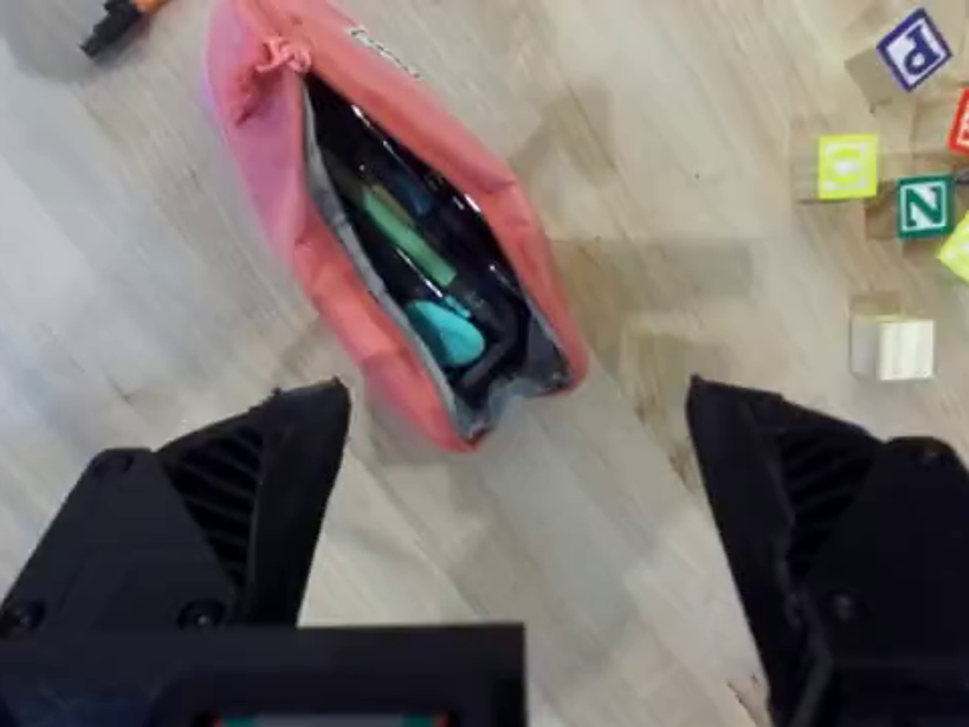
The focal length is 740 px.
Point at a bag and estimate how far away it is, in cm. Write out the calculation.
Pixel: (273, 164)
Opposite edges: (291, 266), (475, 138)
Size in pixels = √((475 − 291)² + (266 − 138)²) = 224 px
Physical size ≈ 9.1 cm
Distance from the camera = focal length × physical size ÷ size in pixels = 740 × 9.1 ÷ 224 = 30.1 cm
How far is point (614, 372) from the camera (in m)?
0.400
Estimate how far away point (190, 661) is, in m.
0.097
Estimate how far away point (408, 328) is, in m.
0.308
